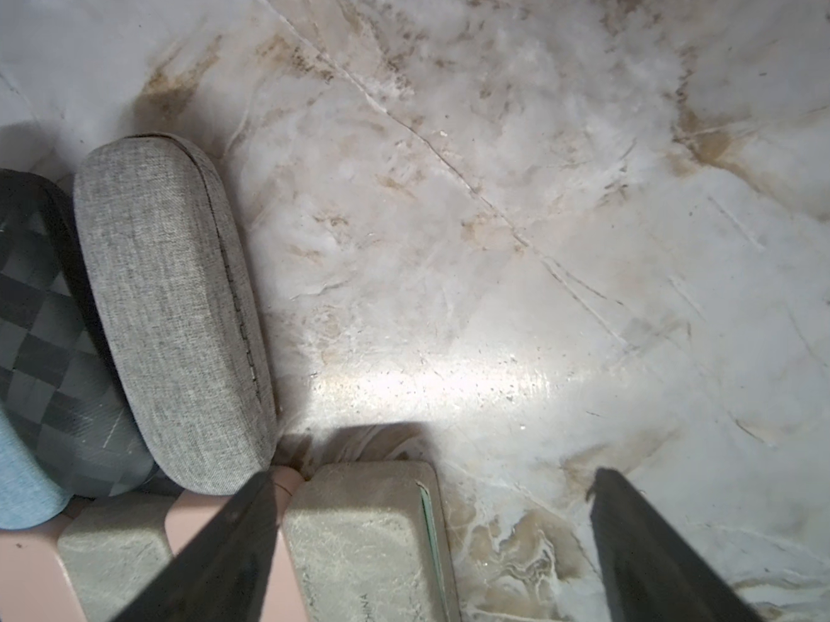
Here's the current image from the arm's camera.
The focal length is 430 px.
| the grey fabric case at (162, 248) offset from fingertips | left 0.111 meters, up 0.013 meters, forward 0.090 meters |
